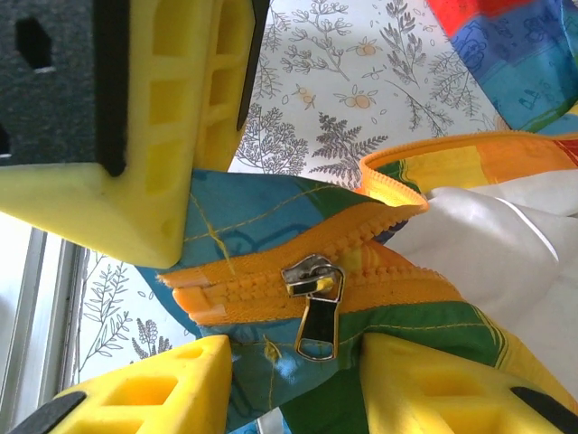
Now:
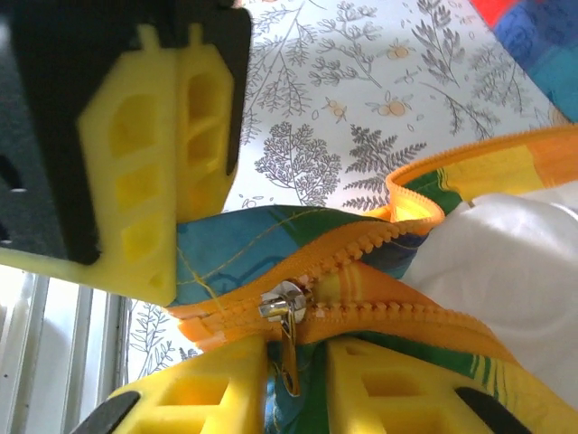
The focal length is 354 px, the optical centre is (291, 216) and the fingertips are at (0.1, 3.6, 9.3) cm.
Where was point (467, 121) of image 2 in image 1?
[425, 119]
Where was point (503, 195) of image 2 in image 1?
[456, 188]
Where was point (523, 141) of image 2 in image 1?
[474, 141]
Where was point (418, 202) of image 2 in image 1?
[394, 187]
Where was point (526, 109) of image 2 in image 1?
[475, 114]
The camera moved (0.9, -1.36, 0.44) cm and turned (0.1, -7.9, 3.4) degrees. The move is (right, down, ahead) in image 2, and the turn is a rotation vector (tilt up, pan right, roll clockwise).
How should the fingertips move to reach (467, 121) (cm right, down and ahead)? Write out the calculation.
Same point in image 1: (425, 119)
Lens distortion: small
Corrected for the turn = (425, 119) rotated by (-0.1, 7.9, -3.4) degrees = (478, 104)
Shift in y = 104 - 121 = -17 px
Pixels from centre = 104 - 216 = -112 px
Depth = (focal length · move down - pixels from centre · move ahead) / shift = (354 · (-1.36) - (-112) · 0.44) / (-17) = (-481.44 - (-49.28)) / (-17) = -432.16 / (-17) = 25.4 cm
Right of the camera = (x - centre x) · depth / focal length = (467 - 291) · 25.4 / 354 = 12.6 cm
Down from the camera = (y - centre y) · depth / focal length = (121 - 216) · 25.4 / 354 = -6.8 cm
Offset = (right, down, depth) - fingertips = (12.6, -6.8, 25.4) - (0.1, 3.6, 9.3) = (12.5, -10.4, 16.1) cm
Is that point where the fingertips would close? no
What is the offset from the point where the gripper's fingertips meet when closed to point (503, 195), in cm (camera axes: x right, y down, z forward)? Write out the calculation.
Same point in image 1: (456, 188)
Lens distortion: small
Corrected for the turn = (456, 188) rotated by (-0.1, 7.9, -3.4) degrees = (518, 174)
Shift in y = 174 - 195 = -21 px
Pixels from centre = 174 - 216 = -42 px
Depth = (focal length · move down - pixels from centre · move ahead) / shift = (354 · (-1.36) - (-42) · 0.44) / (-21) = (-481.44 - (-18.48)) / (-21) = -462.96 / (-21) = 22.0 cm
Right of the camera = (x - centre x) · depth / focal length = (503 - 291) · 22.0 / 354 = 13.2 cm
Down from the camera = (y - centre y) · depth / focal length = (195 - 216) · 22.0 / 354 = -1.3 cm
Offset = (right, down, depth) - fingertips = (13.2, -1.3, 22.0) - (0.1, 3.6, 9.3) = (13.1, -4.9, 12.7) cm
Is that point where the fingertips would close? no
